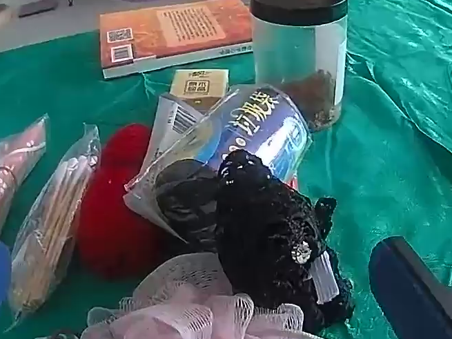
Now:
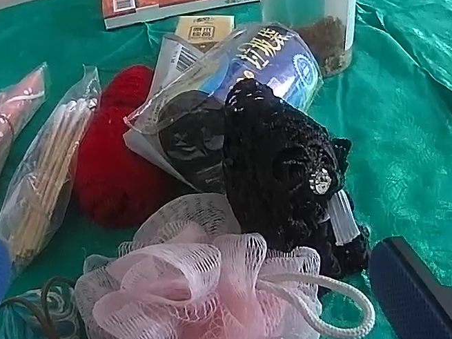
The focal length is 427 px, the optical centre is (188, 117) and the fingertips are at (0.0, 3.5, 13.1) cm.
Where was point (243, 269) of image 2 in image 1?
[233, 326]
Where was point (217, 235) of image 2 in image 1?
[209, 294]
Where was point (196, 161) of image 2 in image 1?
[191, 222]
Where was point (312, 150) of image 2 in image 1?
[295, 223]
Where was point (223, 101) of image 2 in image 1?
[216, 171]
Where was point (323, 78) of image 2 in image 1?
[313, 134]
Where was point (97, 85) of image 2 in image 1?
[97, 143]
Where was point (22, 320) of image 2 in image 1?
out of view
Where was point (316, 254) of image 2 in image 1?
[299, 310]
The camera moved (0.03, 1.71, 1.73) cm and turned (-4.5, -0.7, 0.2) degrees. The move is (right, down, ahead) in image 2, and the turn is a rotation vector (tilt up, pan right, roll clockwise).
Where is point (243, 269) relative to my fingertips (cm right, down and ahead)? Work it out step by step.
Same point in image 1: (233, 326)
Lens distortion: too large to triangulate
Estimated depth ~ 14.2 cm
Right of the camera ~ 1.9 cm
Down from the camera ~ 5.3 cm
From the fingertips = (right, down, depth) - fingertips = (1.9, 5.3, 14.2) - (0.0, 3.5, 13.1) = (1.9, 1.8, 1.1) cm
Between the fingers? no
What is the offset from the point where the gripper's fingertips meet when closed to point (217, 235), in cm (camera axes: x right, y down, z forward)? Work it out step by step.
Same point in image 1: (209, 294)
Lens distortion: too large to triangulate
Estimated depth ~ 16.4 cm
Right of the camera = (x - centre x) * depth / focal length = (217 - 188) * 16.4 / 427 = 1.1 cm
Down from the camera = (y - centre y) * depth / focal length = (235 - 117) * 16.4 / 427 = 4.5 cm
From the fingertips = (right, down, depth) - fingertips = (1.1, 4.5, 16.4) - (0.0, 3.5, 13.1) = (1.1, 1.0, 3.3) cm
Between the fingers? no
